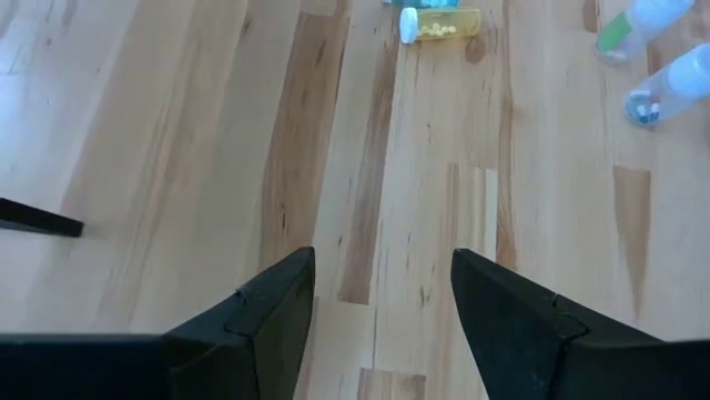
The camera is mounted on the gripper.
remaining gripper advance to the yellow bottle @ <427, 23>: 235 mm.
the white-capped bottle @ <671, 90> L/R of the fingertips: Right.
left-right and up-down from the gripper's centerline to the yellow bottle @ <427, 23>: 48 mm to the right, then 94 mm up.
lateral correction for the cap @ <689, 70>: Right.
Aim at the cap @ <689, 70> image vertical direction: Up.
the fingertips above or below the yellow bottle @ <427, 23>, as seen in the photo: Below.
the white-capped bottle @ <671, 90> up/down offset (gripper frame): 44 mm up.
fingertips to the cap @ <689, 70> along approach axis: 165 mm.
